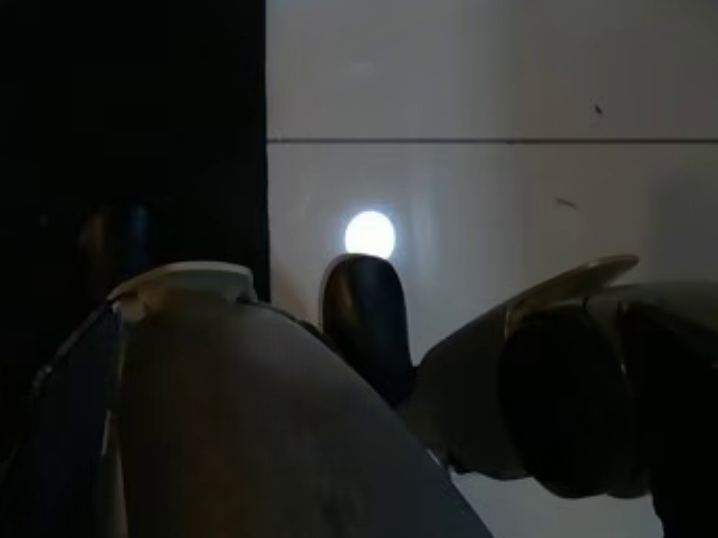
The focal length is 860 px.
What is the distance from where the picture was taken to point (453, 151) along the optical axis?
26.47 inches

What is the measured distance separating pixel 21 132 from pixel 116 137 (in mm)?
63

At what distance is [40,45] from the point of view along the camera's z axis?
1.845 ft

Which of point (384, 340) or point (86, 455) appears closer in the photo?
point (86, 455)

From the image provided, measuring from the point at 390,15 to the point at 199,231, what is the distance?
8.56 inches

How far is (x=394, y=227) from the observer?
0.662m

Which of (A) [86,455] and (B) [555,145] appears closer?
(A) [86,455]

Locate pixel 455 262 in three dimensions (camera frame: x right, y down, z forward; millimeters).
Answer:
(76, -5, 683)

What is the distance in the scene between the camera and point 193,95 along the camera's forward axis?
60.6 cm

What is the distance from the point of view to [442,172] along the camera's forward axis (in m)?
0.671

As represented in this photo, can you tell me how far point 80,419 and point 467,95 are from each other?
601 millimetres

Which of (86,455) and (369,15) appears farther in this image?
(369,15)

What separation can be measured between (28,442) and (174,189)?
0.545m

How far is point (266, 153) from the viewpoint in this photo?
2.058 ft

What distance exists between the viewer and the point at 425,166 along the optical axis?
0.666m

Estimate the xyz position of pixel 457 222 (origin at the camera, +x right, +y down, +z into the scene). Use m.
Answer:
(0.077, -0.037, 0.680)

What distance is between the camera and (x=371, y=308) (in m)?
0.615

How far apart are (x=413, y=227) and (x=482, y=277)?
0.239 ft

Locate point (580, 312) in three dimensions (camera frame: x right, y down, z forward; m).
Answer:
(0.088, 0.017, 0.347)

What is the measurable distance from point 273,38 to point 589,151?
0.923 feet

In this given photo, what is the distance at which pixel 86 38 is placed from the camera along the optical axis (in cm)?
57.2
